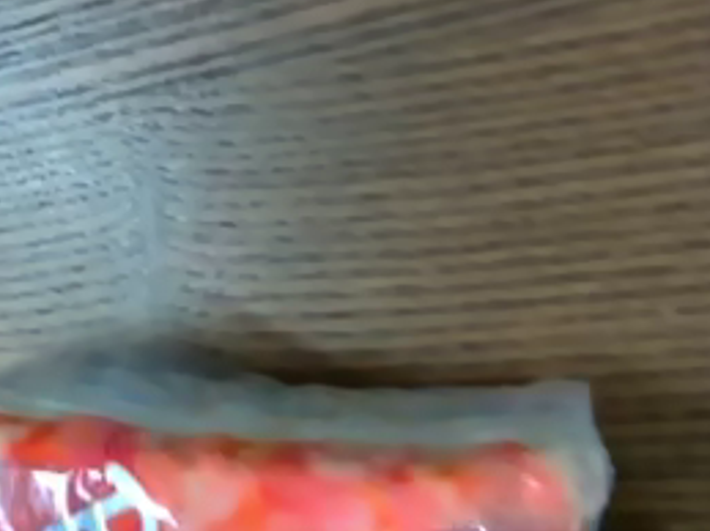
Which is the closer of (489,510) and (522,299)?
(489,510)

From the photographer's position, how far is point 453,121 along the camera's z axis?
0.101 m

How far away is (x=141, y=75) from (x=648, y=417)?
7.0 cm

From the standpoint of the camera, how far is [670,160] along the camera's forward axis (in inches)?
3.86

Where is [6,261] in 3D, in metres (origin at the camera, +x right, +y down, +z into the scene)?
(-0.046, -0.001, 0.113)

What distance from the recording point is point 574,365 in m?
0.102

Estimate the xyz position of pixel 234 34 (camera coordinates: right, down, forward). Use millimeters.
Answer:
(-15, -27, 104)

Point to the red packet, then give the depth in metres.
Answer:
(176, 515), 0.079 metres

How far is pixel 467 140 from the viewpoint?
0.101m

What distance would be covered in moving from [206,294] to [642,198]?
5.0 cm

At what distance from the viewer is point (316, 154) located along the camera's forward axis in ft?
0.343

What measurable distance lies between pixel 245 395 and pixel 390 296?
0.020 m

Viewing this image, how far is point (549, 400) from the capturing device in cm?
9.7

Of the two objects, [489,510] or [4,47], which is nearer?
[489,510]

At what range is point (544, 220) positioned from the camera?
0.101 m

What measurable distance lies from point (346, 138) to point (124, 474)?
0.151 ft

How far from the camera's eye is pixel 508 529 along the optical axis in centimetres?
7.7

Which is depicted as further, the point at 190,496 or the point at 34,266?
the point at 34,266
